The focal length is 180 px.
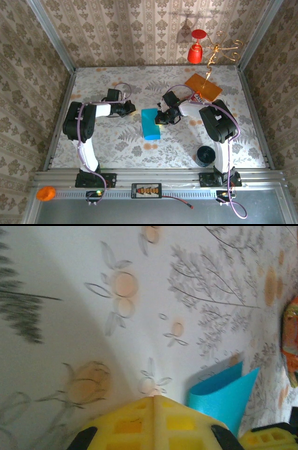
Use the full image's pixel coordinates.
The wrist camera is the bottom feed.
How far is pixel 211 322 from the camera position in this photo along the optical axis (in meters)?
0.133

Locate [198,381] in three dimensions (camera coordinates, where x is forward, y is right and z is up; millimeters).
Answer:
(130, 35, -31)

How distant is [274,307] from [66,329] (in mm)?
267

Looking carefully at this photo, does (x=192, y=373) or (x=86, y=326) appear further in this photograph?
(x=192, y=373)

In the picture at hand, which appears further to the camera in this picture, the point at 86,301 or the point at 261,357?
the point at 261,357

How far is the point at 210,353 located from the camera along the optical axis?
13.7 centimetres

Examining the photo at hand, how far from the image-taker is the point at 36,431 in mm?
63

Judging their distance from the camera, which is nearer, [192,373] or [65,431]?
[65,431]

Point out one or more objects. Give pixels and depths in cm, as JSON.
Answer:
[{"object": "paper", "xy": [224, 397], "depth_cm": 15.5}]

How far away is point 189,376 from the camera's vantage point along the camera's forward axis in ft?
0.400

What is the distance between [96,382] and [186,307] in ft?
0.224

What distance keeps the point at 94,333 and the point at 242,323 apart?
15.0cm

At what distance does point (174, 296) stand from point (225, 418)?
128 mm

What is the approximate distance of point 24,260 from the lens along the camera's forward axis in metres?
0.056

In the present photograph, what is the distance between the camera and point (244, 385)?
18.6cm

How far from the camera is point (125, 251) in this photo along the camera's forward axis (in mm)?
79

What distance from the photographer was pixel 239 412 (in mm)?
188

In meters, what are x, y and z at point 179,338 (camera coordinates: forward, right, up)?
(0.111, 0.019, 0.000)
